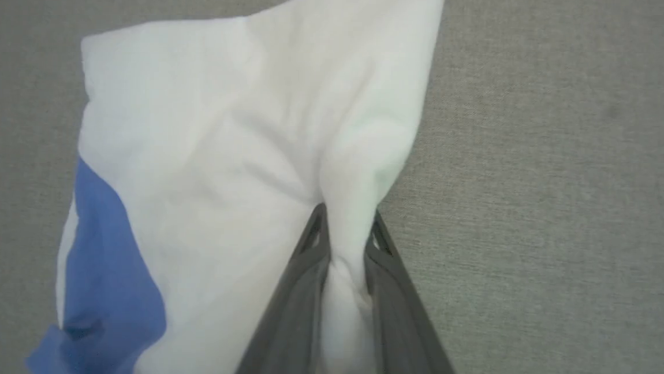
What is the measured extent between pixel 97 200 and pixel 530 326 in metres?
0.231

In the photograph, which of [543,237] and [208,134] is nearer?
[543,237]

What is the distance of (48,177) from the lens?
16.0 centimetres

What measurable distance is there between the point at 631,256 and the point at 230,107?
0.216 metres

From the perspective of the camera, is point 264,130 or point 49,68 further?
point 49,68

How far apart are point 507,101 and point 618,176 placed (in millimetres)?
64

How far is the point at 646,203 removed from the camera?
5.14 inches

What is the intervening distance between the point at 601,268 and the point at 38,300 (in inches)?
11.52

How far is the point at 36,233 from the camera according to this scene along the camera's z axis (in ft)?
0.511

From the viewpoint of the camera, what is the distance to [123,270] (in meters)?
0.156

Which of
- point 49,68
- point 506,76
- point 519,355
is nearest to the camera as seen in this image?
point 519,355

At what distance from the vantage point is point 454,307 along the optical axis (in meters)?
0.129

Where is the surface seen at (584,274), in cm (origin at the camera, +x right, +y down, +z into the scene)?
(11.6, 4.0, 12.6)

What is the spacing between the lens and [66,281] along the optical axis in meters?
0.152

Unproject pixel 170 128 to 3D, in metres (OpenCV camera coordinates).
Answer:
(-0.091, -0.033, 0.160)

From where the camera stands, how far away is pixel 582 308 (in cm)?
12.4

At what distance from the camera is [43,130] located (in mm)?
166

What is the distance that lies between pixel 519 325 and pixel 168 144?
19.9 cm

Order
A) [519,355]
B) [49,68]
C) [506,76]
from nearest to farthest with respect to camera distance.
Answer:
[519,355] → [506,76] → [49,68]

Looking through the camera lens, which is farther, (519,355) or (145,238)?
(145,238)

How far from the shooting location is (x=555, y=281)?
4.98 inches

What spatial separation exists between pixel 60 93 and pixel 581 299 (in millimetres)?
305

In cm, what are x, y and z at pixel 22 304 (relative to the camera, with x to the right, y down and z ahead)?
(-17.7, 6.7, 15.3)
